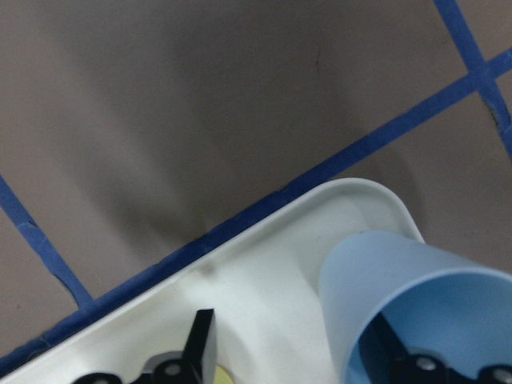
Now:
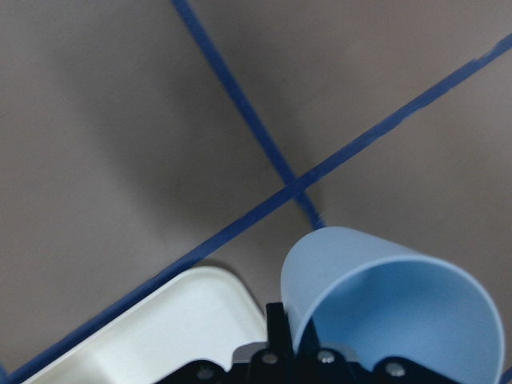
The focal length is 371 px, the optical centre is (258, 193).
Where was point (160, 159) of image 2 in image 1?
[297, 25]
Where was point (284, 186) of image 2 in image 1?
[466, 72]
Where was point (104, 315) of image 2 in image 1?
[215, 236]
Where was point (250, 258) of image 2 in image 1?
[408, 173]
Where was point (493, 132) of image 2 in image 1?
out of view
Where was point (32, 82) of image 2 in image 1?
out of view
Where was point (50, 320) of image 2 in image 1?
[147, 238]
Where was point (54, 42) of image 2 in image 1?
out of view
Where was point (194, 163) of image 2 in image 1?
[343, 33]
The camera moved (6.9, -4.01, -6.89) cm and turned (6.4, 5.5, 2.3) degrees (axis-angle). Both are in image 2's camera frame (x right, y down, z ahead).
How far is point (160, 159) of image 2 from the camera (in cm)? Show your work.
Same point in image 1: (297, 25)
Lens distortion: small
Corrected for the turn = (297, 25) rotated by (-6.4, -5.5, -2.3) degrees = (255, 73)
Parallax in x = 255 - 160 = 95 px
Pixels from centre = 255 - 258 = -3 px
Depth = (focal length * move right - pixels from centre * move ahead) / parallax = (371 * 6.9 - (-3) * (-6.89)) / 95 = (2559.9 - 20.67) / 95 = 2539.23 / 95 = 26.7 cm
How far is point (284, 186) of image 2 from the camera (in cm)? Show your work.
Same point in image 1: (466, 72)
Lens distortion: small
Corrected for the turn = (466, 72) rotated by (-6.4, -5.5, -2.3) degrees = (412, 114)
Parallax in x = 412 - 284 = 128 px
Pixels from centre = 412 - 258 = 154 px
Depth = (focal length * move right - pixels from centre * move ahead) / parallax = (371 * 6.9 - 154 * (-6.89)) / 128 = (2559.9 - (-1061.06)) / 128 = 3620.96 / 128 = 28.3 cm
